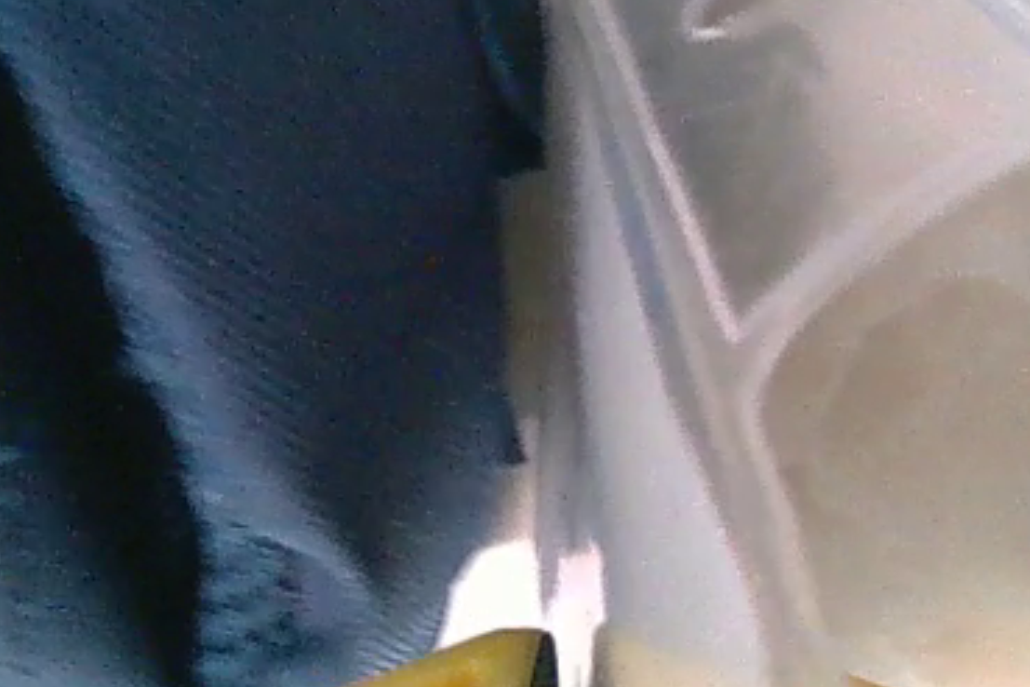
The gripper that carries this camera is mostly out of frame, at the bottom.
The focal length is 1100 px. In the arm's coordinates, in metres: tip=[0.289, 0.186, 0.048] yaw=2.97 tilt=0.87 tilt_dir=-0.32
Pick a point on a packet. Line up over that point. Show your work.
Packet: at (827, 118)
Going straight down, the gripper lands at: (874, 528)
Offset right in the image ≈ -0.009 m
Offset up in the image ≈ 0.042 m
Image right, in the arm's axes = (cos(yaw), sin(yaw)) = (cos(2.97), sin(2.97)) = (-0.985, 0.171)
Image up, in the arm's axes = (-sin(yaw), cos(yaw)) = (-0.171, -0.985)
Move = offset right × image right + offset up × image up = -0.009 × (-0.985, 0.171) + 0.042 × (-0.171, -0.985) = (0.002, -0.043) m
Goal = tip + move = (0.289, 0.186) + (0.002, -0.043) = (0.291, 0.143) m
Distance to move = √(0.002² + (-0.043)²) = 0.043 m
Lined up before moving (within 0.02 m)? 0.043 ≥ 0.02, so no
